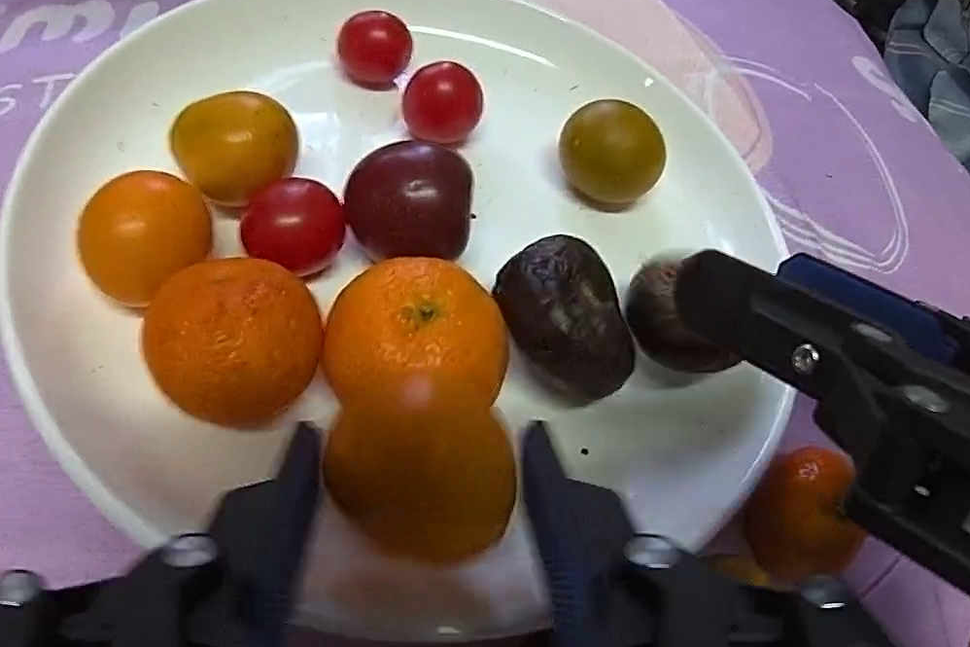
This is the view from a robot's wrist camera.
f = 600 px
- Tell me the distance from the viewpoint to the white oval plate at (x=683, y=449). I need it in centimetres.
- 15.6 centimetres
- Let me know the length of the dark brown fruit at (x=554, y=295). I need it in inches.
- 1.7 inches
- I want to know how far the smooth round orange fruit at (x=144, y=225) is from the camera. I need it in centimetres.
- 14.0 centimetres
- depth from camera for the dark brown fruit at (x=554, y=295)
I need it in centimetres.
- 14.6 centimetres
